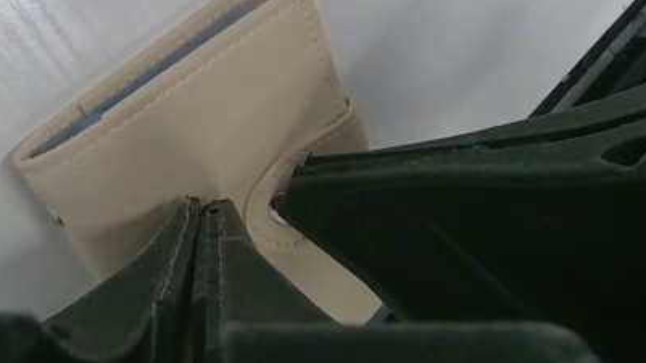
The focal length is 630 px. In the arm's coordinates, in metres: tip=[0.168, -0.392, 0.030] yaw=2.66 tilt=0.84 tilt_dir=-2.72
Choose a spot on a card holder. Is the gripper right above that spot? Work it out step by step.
Card holder: pixel (224, 105)
Where the gripper would land: (172, 195)
Offset right in the picture ≈ 0.010 m
Offset up in the picture ≈ 0.023 m
Picture right, in the arm's axes = (cos(yaw), sin(yaw)) = (cos(2.66), sin(2.66)) = (-0.886, 0.463)
Picture up, in the arm's axes = (-sin(yaw), cos(yaw)) = (-0.463, -0.886)
Move = offset right * picture right + offset up * picture up = 0.010 * (-0.886, 0.463) + 0.023 * (-0.463, -0.886) = (-0.020, -0.016) m
Goal = tip + move = (0.168, -0.392) + (-0.020, -0.016) = (0.148, -0.408) m
Length of the move = sqrt((-0.020)^2 + (-0.016)^2) = 0.026 m
Lined up (within 0.02 m)? 0.026 >= 0.02, so no
